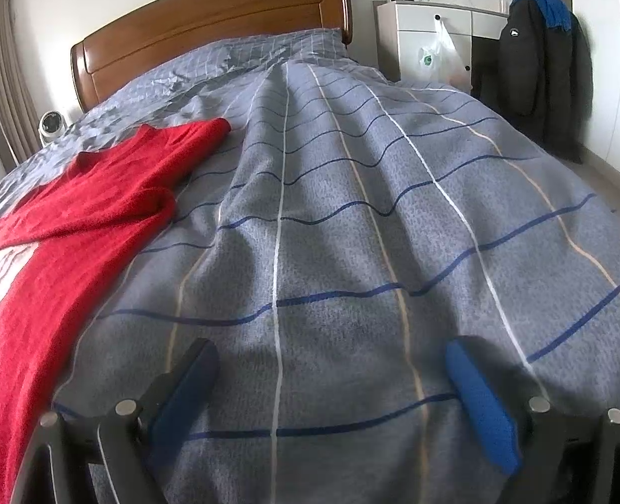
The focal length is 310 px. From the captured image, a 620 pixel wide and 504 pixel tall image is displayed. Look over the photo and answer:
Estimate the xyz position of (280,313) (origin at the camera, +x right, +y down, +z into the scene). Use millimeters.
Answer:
(-11, 22, 109)

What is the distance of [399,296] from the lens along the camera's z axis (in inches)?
4.32

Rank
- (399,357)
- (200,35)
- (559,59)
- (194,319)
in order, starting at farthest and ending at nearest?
1. (200,35)
2. (559,59)
3. (194,319)
4. (399,357)

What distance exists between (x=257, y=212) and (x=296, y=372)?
0.277 ft

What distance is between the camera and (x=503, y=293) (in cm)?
9.9

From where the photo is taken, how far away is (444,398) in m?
0.082

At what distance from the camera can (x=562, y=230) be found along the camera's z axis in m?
0.107

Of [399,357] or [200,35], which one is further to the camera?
[200,35]

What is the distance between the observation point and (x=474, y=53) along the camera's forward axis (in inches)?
44.81

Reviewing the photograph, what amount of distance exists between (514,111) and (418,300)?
153.6 cm

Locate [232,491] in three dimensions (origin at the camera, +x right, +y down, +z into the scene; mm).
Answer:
(-24, 69, 68)

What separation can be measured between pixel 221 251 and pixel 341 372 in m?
0.075

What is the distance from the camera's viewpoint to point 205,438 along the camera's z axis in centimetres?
8.0

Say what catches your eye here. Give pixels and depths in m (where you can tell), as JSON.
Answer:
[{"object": "bed", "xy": [376, 223], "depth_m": 0.137}, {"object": "red knit sweater", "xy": [20, 294]}]

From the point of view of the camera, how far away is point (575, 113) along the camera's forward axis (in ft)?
3.371

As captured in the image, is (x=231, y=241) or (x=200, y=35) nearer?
(x=231, y=241)

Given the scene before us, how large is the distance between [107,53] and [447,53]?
1931 mm

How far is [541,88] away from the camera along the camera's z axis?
99.7cm
